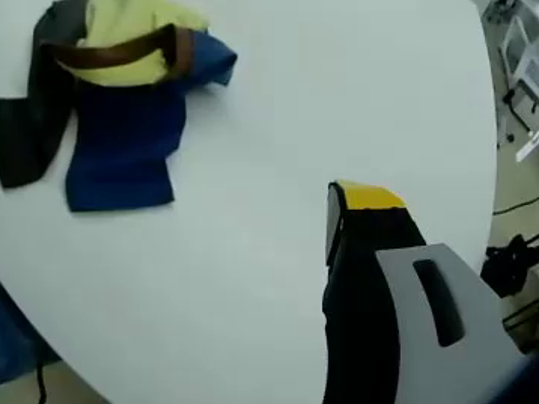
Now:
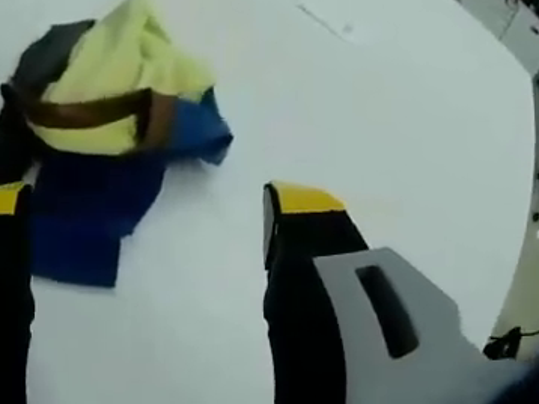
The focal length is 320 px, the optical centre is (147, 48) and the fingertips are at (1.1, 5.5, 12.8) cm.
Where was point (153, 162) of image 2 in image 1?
[176, 91]
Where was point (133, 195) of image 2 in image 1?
[162, 122]
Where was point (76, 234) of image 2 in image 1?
[122, 163]
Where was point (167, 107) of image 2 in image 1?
[187, 39]
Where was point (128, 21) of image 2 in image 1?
out of view
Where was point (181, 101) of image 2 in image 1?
[195, 34]
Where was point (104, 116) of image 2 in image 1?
[136, 53]
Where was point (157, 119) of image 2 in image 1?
[181, 49]
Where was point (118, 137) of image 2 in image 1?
[151, 69]
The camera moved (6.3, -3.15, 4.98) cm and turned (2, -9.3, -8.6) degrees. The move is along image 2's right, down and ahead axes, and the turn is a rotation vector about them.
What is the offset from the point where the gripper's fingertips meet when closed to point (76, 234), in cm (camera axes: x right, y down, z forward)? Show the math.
Match in image 1: (122, 163)
Lens distortion: too large to triangulate
Estimated depth ≈ 20.1 cm
Right of the camera ≈ -5.2 cm
Down from the camera ≈ 13.6 cm
Offset = (right, down, depth) - fingertips = (-5.2, 13.6, 20.1) - (1.1, 5.5, 12.8) = (-6.3, 8.1, 7.3) cm
Between the fingers? no
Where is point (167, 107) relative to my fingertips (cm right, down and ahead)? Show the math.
Match in image 1: (187, 39)
Lens distortion: small
Corrected for the turn = (187, 39) rotated by (-2, 9.3, 8.6) degrees = (241, 60)
Shift in x = 241 - 167 = 74 px
Pixels from centre = 241 - 147 = 94 px
Depth = (focal length * move right - pixels from centre * move ahead) / shift = (320 * 6.3 - 94 * 4.98) / 74 = (2016 - 468.12) / 74 = 1547.88 / 74 = 20.9 cm
Right of the camera = (x - centre x) * depth / focal length = (167 - 147) * 20.9 / 320 = 1.3 cm
Down from the camera = (y - centre y) * depth / focal length = (107 - 48) * 20.9 / 320 = 3.9 cm
Offset = (right, down, depth) - fingertips = (1.3, 3.9, 20.9) - (1.1, 5.5, 12.8) = (0.2, -1.6, 8.1) cm
Between the fingers? no
